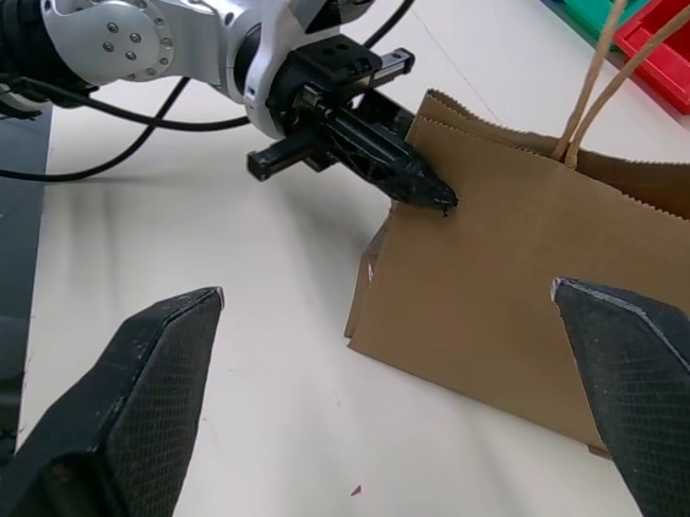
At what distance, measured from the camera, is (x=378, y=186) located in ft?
0.721

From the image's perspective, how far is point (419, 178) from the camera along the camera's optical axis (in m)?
0.204

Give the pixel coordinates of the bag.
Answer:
(534, 286)

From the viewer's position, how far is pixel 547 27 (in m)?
0.554

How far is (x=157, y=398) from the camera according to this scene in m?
0.070

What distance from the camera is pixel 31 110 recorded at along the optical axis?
0.952ft

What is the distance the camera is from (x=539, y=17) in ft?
1.856

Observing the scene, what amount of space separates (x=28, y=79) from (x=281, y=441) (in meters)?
0.245

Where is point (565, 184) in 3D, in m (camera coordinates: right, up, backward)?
(0.086, 0.029, -0.186)

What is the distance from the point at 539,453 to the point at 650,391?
0.210m

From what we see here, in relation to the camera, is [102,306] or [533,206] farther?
[102,306]

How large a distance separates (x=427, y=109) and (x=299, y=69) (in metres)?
0.064

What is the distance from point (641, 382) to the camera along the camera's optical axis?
0.075 meters

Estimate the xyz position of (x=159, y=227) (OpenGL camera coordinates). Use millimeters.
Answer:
(-125, 21, -326)

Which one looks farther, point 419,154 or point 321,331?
point 321,331

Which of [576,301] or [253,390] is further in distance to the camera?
[253,390]

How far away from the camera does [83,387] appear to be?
65 mm

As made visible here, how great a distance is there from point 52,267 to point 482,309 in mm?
264
